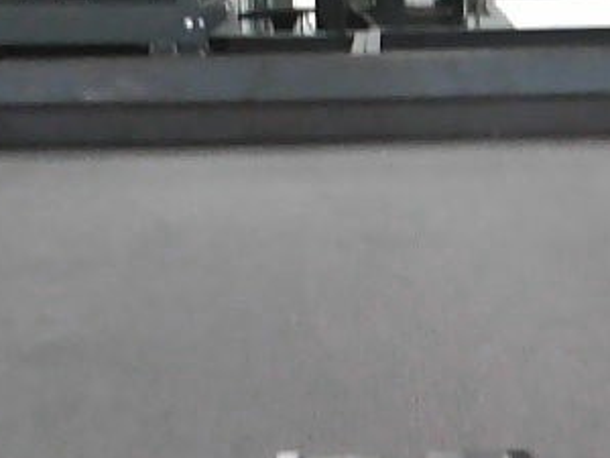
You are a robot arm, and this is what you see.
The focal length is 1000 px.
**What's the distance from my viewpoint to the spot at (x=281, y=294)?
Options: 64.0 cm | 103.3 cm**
64.0 cm

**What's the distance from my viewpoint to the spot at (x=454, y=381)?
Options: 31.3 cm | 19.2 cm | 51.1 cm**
51.1 cm

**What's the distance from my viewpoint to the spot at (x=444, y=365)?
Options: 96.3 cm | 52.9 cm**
52.9 cm

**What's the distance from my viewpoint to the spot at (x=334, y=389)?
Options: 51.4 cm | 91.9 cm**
51.4 cm

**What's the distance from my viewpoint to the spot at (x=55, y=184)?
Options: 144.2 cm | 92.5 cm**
92.5 cm

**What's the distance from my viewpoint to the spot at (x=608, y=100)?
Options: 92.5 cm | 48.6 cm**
92.5 cm

